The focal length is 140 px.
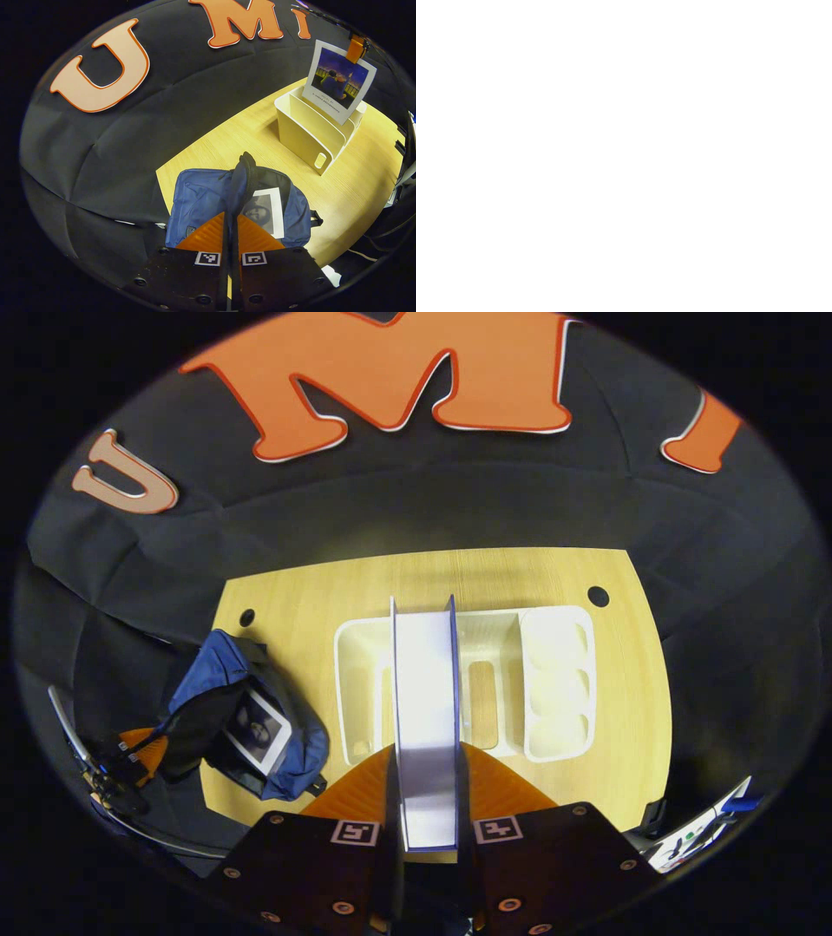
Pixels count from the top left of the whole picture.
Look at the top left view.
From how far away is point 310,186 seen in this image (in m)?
0.338

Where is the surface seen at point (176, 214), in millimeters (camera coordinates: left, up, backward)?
(98, -194, -371)

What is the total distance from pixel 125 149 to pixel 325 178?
2.422ft

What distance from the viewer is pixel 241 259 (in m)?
0.059

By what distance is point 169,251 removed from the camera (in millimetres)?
66

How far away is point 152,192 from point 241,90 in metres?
0.695

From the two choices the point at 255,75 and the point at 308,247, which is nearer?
the point at 308,247

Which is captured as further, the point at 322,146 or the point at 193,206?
the point at 193,206

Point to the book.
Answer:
(338, 80)

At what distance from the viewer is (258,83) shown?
1.698 ft

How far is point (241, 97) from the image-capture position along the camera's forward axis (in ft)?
1.830

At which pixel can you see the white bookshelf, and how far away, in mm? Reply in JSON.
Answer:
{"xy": [311, 128], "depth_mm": 349}

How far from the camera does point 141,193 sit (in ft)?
1.971

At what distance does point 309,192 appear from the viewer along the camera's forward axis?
1.086 ft

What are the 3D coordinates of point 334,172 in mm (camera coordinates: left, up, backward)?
(-415, -58, -317)

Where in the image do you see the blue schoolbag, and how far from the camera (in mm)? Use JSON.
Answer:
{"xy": [202, 199], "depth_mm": 382}

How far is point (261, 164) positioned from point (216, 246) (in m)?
0.432

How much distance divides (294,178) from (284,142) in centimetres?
15.7

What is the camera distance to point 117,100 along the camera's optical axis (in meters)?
0.331

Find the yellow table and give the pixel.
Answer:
(365, 181)

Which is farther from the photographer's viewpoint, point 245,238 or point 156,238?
point 156,238
